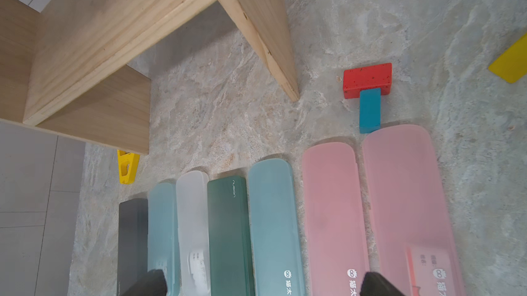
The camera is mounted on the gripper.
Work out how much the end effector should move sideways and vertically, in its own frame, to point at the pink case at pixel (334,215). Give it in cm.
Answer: Right 9.8 centimeters, down 11.0 centimeters.
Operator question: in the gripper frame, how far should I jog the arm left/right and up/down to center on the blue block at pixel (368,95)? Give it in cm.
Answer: Right 14.0 centimeters, up 3.6 centimeters.
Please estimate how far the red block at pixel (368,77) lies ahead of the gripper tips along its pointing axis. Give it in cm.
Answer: 23.5 centimeters.
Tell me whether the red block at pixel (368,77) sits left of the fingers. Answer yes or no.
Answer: No.
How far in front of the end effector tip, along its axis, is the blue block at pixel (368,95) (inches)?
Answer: 8.9 inches.
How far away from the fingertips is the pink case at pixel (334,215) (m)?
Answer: 0.224 meters.
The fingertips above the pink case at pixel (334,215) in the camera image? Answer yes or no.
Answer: No.
